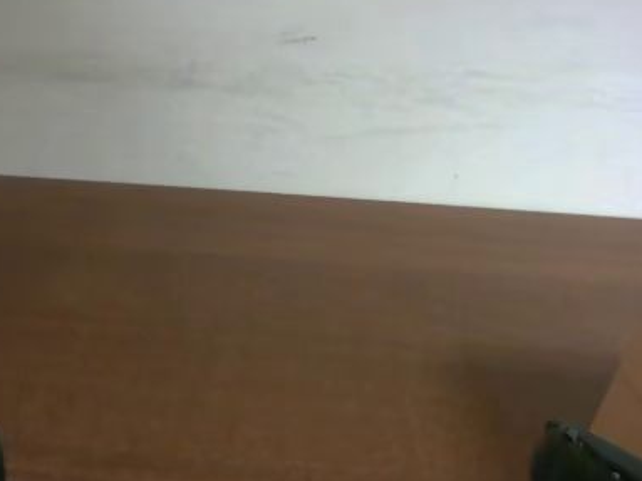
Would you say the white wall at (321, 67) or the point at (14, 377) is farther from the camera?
Of the white wall at (321, 67) and the point at (14, 377), the one farther from the camera is the white wall at (321, 67).
